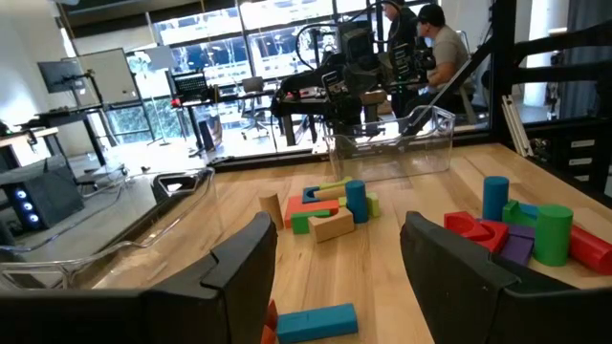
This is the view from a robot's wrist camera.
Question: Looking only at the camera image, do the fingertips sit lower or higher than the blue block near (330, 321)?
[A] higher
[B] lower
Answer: A

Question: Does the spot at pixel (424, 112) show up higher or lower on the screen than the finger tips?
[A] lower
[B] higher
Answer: B

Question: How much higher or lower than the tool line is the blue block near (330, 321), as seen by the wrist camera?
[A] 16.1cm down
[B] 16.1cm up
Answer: A

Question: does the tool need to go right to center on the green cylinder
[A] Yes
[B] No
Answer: A

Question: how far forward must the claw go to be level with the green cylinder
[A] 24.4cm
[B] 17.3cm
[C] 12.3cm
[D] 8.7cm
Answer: B

